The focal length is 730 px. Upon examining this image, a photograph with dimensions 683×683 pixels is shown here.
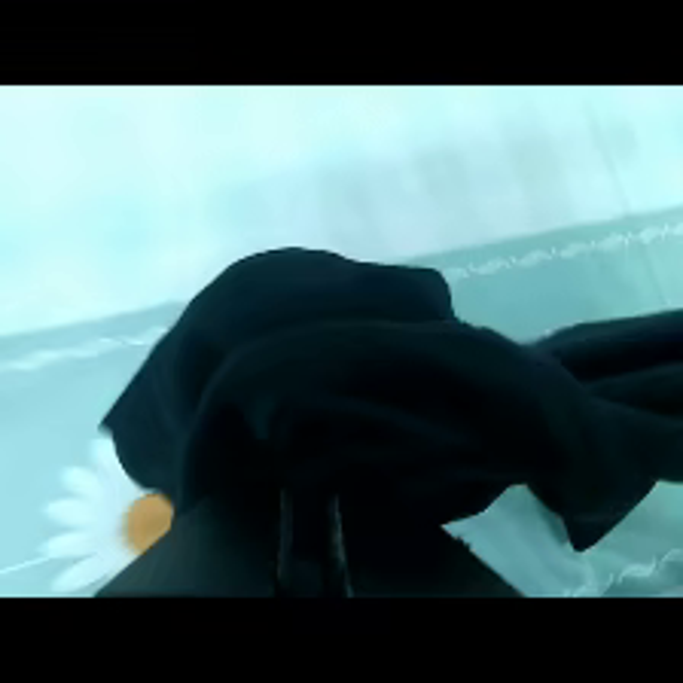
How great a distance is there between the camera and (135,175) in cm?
47.9

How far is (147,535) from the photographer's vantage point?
418 millimetres

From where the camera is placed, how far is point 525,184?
54.7cm

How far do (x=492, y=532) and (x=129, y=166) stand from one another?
1.101 ft

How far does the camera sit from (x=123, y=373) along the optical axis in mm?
442

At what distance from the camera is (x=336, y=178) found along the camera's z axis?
0.51 metres

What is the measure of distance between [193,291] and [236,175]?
89 millimetres

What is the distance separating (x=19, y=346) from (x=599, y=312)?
0.39 meters

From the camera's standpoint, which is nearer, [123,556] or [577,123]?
[123,556]

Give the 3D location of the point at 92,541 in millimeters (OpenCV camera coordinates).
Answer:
(-126, 106, 411)

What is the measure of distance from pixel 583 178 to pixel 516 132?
0.06 m

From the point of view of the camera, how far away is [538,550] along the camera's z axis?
0.48 meters

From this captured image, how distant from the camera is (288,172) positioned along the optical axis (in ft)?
1.66

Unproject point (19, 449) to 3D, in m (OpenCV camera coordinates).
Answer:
(-0.169, 0.055, 0.415)

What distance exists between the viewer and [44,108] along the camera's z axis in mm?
477

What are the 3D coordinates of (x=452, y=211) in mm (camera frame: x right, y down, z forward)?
(97, -102, 527)

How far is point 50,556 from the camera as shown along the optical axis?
40.5cm

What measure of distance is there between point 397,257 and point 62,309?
8.79 inches

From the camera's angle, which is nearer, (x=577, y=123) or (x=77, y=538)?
(x=77, y=538)

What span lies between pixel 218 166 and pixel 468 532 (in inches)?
11.52
